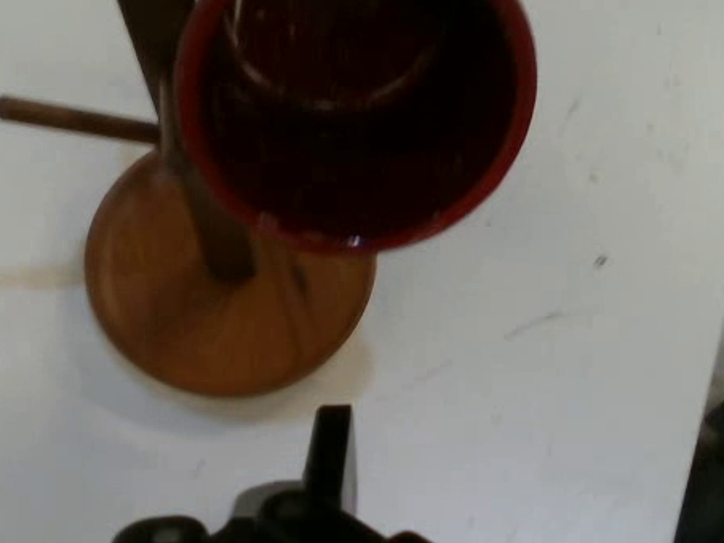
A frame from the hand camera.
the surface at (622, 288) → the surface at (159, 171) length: 255 mm.
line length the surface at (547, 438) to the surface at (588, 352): 51 mm.
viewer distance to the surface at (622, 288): 509 mm.
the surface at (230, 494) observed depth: 471 mm.
